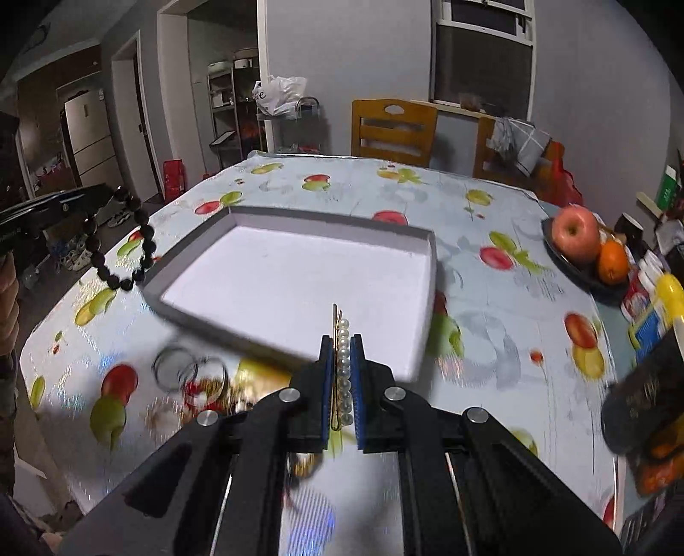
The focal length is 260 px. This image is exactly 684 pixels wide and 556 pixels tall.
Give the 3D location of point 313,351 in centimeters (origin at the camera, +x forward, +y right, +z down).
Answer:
(21.6, -2.2, 6.0)

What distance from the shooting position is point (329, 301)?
0.258 m

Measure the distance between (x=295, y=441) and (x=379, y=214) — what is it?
0.373 metres

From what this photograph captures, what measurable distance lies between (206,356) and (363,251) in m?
0.211

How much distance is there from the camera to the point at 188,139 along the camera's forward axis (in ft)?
6.276

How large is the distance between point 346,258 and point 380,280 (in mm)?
52

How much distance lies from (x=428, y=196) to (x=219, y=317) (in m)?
0.403

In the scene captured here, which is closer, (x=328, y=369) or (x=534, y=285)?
(x=328, y=369)

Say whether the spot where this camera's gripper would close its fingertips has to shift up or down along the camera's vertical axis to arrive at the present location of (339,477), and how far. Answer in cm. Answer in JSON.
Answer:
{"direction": "down", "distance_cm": 9.3}

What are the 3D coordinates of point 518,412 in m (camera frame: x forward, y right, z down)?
(0.159, 0.147, 0.108)

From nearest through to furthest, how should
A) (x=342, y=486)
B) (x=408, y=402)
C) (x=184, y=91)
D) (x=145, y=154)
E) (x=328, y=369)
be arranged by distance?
(x=408, y=402), (x=328, y=369), (x=342, y=486), (x=184, y=91), (x=145, y=154)

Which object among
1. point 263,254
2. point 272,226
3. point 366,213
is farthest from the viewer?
point 366,213

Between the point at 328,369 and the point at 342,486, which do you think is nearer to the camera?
the point at 328,369

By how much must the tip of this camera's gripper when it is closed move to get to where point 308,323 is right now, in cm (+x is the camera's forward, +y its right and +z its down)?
(10.9, -3.0, 0.3)

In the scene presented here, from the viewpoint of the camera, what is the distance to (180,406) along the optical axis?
0.559 ft

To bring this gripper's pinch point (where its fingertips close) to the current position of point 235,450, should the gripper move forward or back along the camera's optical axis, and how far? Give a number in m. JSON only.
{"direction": "back", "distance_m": 0.067}

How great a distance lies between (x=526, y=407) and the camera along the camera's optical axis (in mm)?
160

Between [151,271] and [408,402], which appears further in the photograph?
[151,271]

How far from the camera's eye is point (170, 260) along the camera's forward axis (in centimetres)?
27.9

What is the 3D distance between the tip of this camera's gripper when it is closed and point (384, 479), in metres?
0.099

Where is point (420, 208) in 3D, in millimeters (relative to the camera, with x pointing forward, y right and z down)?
(417, 137, -121)

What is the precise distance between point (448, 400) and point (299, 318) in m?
0.150

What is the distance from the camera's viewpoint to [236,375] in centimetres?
19.8

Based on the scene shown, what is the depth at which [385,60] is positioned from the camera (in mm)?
931

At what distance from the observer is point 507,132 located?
799mm

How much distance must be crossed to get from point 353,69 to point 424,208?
1115 millimetres

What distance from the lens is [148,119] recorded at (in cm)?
166.2
